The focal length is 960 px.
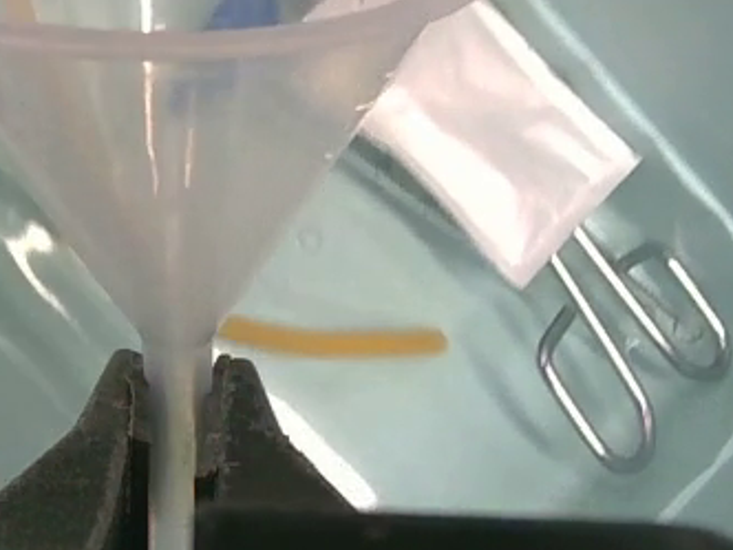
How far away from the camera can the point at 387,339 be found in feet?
1.009

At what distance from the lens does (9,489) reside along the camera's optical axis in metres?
0.087

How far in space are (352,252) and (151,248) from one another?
208mm

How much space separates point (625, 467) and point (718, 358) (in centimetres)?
4.6

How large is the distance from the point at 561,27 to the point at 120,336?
16.1 centimetres

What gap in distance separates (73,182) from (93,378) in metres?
0.196

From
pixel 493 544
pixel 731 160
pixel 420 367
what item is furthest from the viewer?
pixel 420 367

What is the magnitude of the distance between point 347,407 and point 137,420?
196mm

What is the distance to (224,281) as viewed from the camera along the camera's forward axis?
10.8 cm

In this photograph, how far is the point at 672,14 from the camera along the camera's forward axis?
0.259 metres

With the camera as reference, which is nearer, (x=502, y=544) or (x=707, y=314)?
(x=502, y=544)

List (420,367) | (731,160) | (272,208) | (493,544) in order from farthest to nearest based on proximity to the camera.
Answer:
(420,367)
(731,160)
(272,208)
(493,544)

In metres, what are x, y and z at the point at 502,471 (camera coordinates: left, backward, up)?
(-0.042, -0.317, -0.063)

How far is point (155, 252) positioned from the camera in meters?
0.102

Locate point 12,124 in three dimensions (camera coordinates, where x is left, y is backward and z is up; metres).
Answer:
(0.035, -0.090, 0.015)

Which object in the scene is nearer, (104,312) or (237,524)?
(237,524)

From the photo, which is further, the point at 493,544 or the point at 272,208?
the point at 272,208

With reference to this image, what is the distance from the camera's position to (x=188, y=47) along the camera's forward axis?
0.272ft

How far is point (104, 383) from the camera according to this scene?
12.5cm

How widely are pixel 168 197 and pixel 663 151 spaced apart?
0.231 metres

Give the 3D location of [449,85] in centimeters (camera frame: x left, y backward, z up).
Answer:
(-2.3, -28.8, 5.6)

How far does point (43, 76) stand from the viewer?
0.275 feet

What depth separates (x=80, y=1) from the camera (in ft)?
0.389
